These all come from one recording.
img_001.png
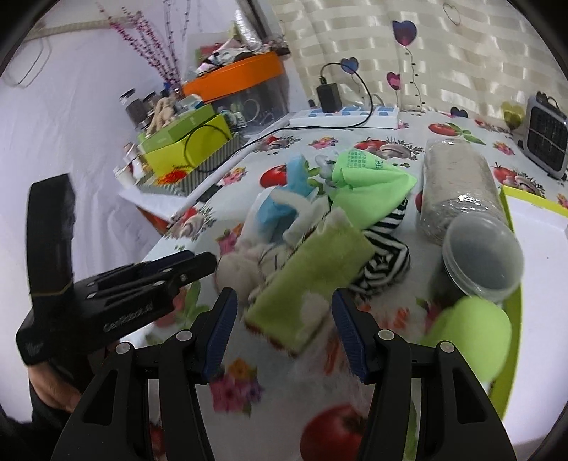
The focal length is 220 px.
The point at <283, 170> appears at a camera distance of 35 centimeters.
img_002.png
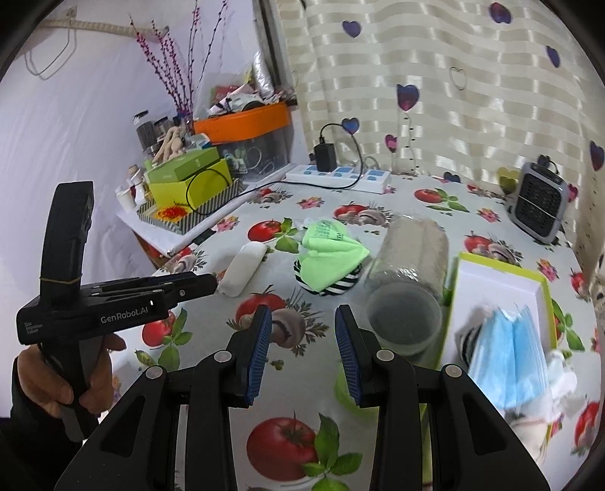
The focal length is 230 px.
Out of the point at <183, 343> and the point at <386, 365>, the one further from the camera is the point at <183, 343>.
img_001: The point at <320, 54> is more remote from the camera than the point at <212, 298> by 17 centimeters.
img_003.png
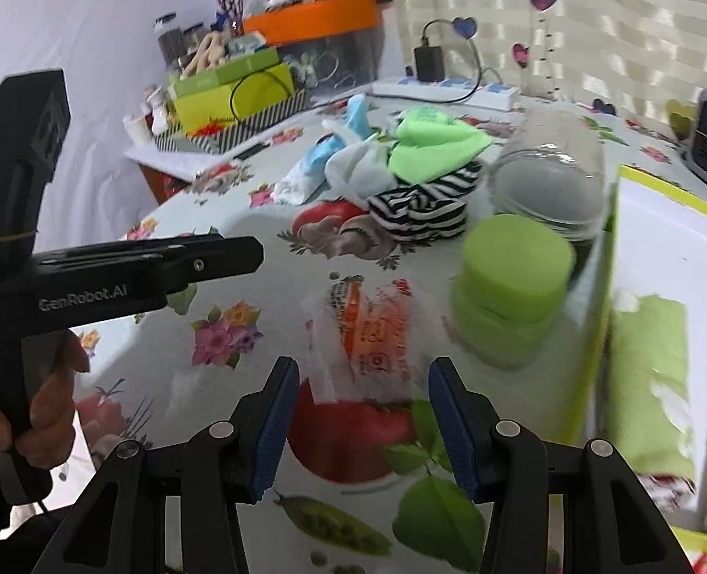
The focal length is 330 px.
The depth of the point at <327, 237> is 26 centimeters.
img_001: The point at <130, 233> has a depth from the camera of 92 centimeters.
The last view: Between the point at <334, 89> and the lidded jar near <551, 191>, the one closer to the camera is the lidded jar near <551, 191>.
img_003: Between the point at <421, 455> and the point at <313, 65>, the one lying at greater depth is the point at <313, 65>.
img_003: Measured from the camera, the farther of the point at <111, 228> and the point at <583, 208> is the point at <111, 228>.
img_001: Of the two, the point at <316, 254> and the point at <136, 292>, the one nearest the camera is the point at <136, 292>.
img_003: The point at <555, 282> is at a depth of 11 centimeters.
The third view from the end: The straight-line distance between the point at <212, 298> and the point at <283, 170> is 23 centimeters.
